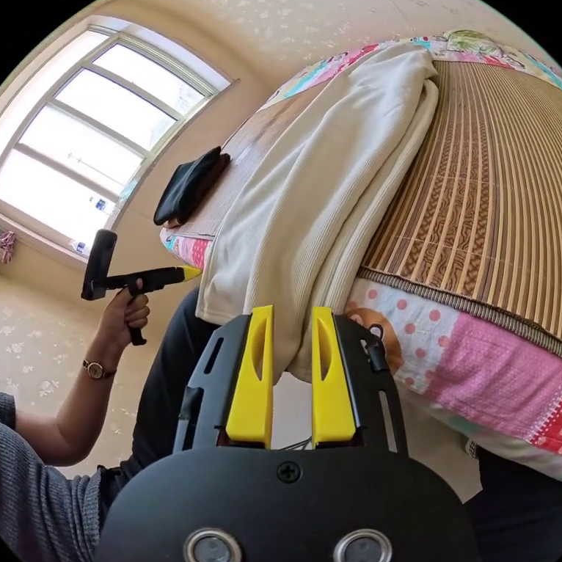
depth of the surface at (148, 164) - 122.1 centimetres
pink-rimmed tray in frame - N
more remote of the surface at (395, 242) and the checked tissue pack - not in frame
the surface at (411, 316) distance from lens - 14.1 centimetres
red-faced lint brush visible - N
